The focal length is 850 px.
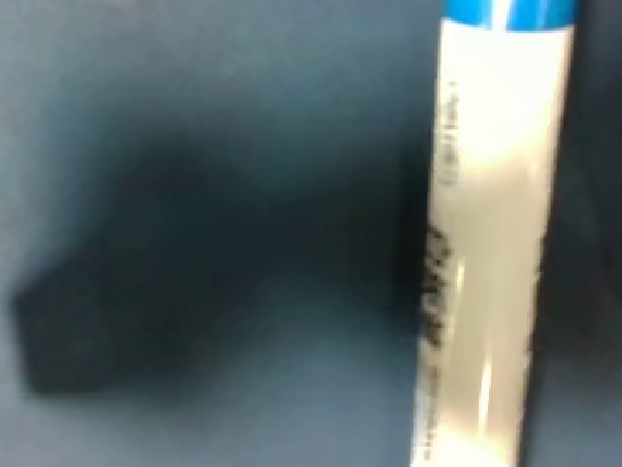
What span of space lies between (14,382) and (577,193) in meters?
0.088

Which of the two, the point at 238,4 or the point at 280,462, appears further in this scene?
the point at 280,462

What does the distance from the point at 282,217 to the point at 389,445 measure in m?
0.045

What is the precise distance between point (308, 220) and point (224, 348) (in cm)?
2.5

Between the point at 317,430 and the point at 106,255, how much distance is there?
4.5 cm

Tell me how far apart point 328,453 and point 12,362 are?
0.052 m

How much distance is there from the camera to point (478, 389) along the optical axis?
0.118m

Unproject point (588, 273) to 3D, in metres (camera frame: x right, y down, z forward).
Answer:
(0.040, 0.006, 0.125)

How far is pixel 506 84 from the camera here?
3.91 inches

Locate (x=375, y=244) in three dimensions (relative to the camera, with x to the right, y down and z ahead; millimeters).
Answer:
(9, 2, 123)

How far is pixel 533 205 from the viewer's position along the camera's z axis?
10.7 cm

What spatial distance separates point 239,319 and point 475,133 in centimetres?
4.7

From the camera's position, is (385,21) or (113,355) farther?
(113,355)

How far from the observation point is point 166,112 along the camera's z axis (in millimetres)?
115

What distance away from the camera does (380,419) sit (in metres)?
0.139

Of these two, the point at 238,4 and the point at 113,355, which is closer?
the point at 238,4

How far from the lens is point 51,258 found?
4.88 inches

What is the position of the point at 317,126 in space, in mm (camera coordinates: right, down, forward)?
(1, -15, 117)

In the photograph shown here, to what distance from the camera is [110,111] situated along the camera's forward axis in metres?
0.116

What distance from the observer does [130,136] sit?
11.7 centimetres

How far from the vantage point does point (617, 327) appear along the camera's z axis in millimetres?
130
